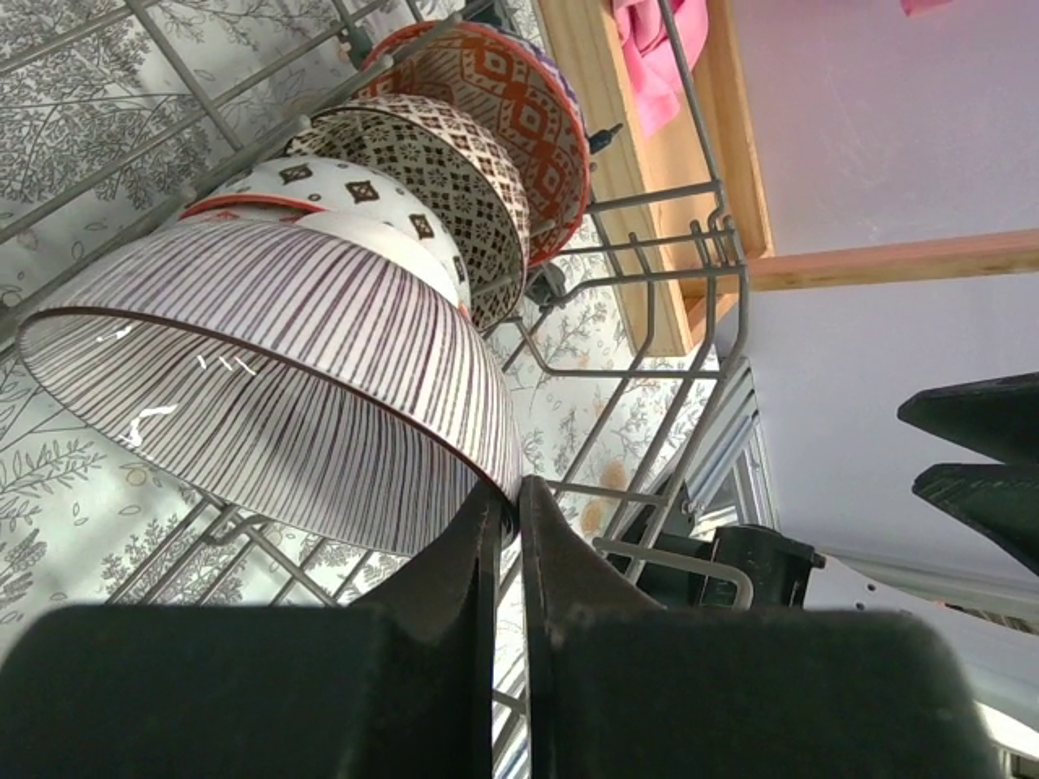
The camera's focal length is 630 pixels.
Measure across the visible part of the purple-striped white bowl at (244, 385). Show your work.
Physical span ≈ 8.7 cm
Opposite edges: (87, 270), (518, 486)
Span in the image = √((518 − 87)² + (486 − 270)²) = 482 px
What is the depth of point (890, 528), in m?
0.768
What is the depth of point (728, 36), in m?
0.594
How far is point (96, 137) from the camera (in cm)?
25.3
